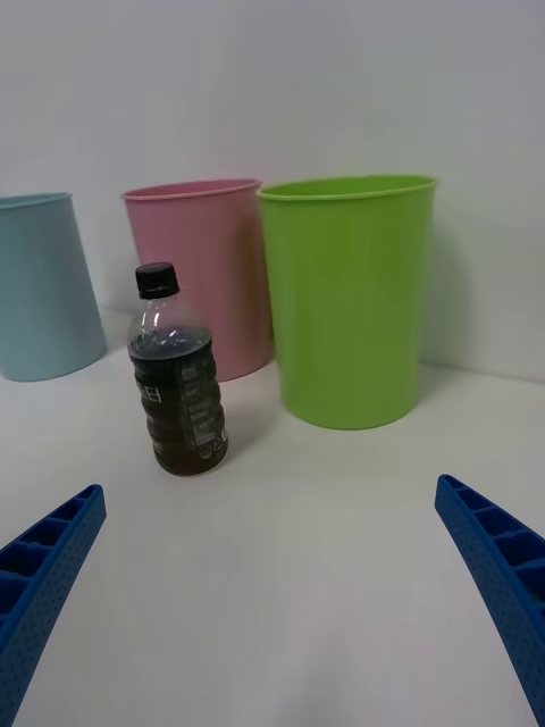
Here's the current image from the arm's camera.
(1) If every pixel's y were replaced by height minus y, which side would the PET bottle at pixel 179,377 land on, right or left?
Solution: Left.
(2) Does the part of the light blue bin at pixel 41,283 fall inside the right half of the frame?
Solution: No.
(3) To approach the PET bottle at pixel 179,377, should a gripper at the image's centre head left or right in the picture?
Solution: Left.
